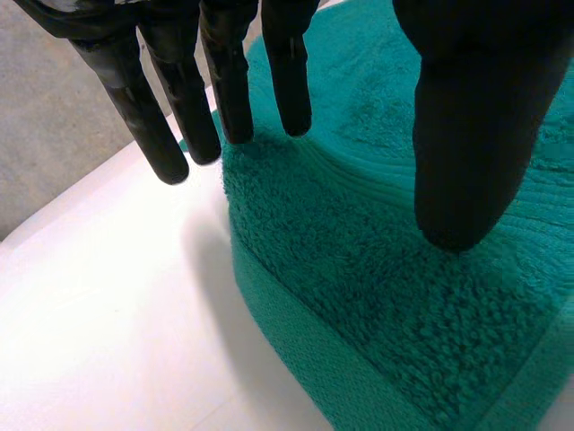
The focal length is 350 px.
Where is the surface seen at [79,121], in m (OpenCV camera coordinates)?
(-0.318, -0.148, 0.532)

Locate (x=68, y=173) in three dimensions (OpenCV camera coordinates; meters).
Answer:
(-0.346, -0.071, 0.552)

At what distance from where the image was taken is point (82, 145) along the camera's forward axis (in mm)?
545

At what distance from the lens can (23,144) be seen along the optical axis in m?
0.52

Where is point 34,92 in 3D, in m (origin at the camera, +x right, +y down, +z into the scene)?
(-0.361, -0.179, 0.498)

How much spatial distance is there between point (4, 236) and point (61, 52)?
0.29m

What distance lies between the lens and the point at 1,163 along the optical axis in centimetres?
51.3

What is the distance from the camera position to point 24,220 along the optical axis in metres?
0.55

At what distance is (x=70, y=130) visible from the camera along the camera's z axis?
532 mm

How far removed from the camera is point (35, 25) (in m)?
0.47

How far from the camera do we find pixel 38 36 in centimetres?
47.6

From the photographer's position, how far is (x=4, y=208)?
53.5cm

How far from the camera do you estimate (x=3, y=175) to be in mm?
519
